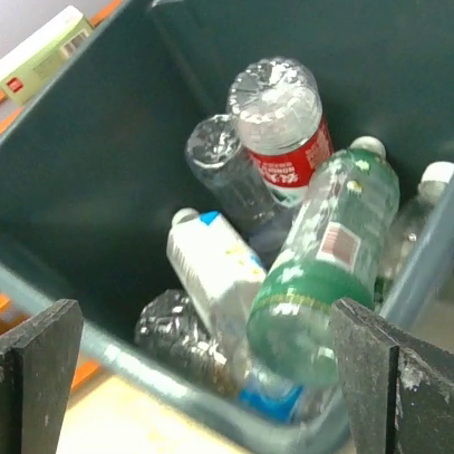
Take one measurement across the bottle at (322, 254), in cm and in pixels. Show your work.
True span ≈ 5.4 cm
Edges: (287, 238), (373, 277)
Apparent span = √((373 − 287)² + (277 − 238)²) = 94 px
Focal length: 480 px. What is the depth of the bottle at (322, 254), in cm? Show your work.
Depth = focal length × true span ÷ apparent span = 480 × 5.4 ÷ 94 = 27.6 cm
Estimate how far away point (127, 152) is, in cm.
41.6
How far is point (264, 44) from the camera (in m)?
0.368
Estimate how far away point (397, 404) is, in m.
0.097
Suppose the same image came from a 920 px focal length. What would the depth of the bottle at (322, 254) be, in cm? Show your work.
Depth = focal length × true span ÷ apparent span = 920 × 5.4 ÷ 94 = 52.9 cm
